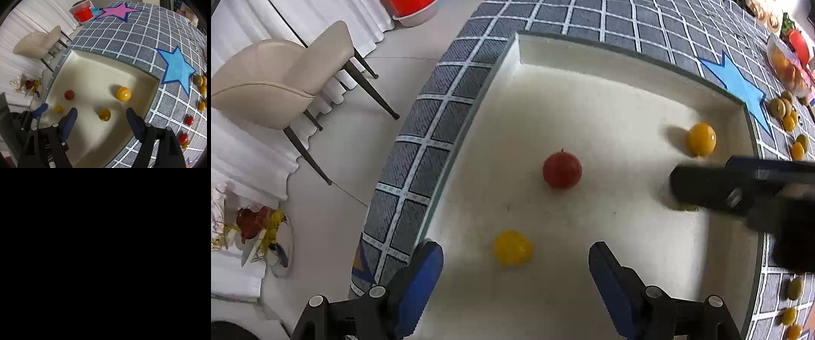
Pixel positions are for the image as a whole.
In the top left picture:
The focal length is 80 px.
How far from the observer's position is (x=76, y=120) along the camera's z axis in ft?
0.527

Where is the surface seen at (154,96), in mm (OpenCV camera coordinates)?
(74, 12, 93)

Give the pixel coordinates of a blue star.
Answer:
(179, 70)

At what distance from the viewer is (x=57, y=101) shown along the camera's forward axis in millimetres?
194

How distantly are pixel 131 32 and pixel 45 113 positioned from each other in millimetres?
346

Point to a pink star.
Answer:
(116,11)

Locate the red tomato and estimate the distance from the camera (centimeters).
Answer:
[69, 95], 16.3 centimeters

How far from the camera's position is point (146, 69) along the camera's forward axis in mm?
138

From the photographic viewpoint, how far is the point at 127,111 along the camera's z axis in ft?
0.339

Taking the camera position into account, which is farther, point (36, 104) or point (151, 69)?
point (36, 104)

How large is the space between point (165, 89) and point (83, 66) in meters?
0.194

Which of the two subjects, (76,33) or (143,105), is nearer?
(143,105)

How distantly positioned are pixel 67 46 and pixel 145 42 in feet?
2.920

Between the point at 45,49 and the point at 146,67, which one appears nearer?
the point at 146,67

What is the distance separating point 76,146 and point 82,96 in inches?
5.03

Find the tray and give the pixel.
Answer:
(90, 60)

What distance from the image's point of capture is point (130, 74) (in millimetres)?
146

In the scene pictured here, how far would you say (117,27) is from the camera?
18.9cm

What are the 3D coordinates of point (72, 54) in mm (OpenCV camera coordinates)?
(-78, -91, 190)

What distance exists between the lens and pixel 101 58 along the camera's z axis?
15.4 cm

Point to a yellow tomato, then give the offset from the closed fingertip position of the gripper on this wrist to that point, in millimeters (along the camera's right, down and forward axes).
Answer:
[104,114], offset (4, 8, -1)

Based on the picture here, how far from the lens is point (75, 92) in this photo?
0.178 m
